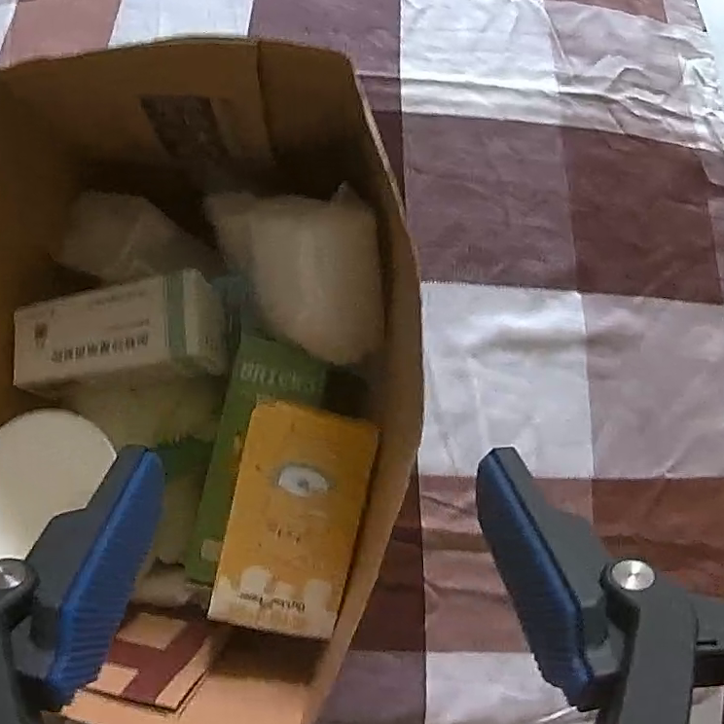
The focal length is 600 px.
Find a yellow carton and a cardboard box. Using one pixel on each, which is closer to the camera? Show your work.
Yellow carton: pixel (287, 551), depth ≈ 18.5 cm
Cardboard box: pixel (152, 121), depth ≈ 22.9 cm
Depths: 18.5 < 22.9
Closer to the camera: yellow carton
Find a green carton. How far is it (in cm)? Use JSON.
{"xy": [271, 371], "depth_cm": 24.1}
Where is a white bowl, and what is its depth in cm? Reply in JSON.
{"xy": [44, 463], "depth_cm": 20.4}
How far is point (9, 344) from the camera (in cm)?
22.7
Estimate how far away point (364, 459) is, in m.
0.196
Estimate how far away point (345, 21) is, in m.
0.354
